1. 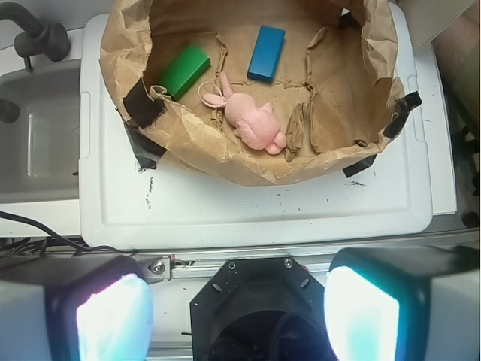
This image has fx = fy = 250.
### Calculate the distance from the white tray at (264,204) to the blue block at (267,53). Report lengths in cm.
17.2 cm

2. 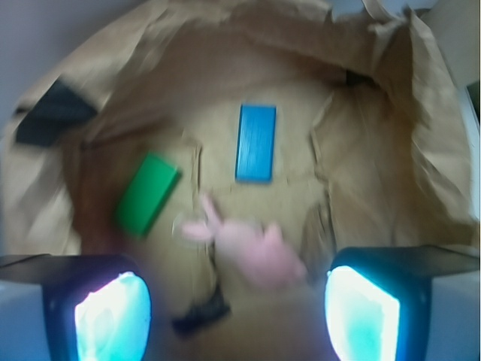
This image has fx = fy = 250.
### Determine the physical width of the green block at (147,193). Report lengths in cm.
3.2 cm

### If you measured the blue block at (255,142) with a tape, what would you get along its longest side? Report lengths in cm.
6.4 cm

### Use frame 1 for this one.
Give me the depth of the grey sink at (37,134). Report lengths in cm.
30.2 cm

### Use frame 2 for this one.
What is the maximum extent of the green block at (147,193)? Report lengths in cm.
6.8 cm

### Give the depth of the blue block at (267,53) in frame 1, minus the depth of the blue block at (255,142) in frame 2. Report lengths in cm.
7.7 cm

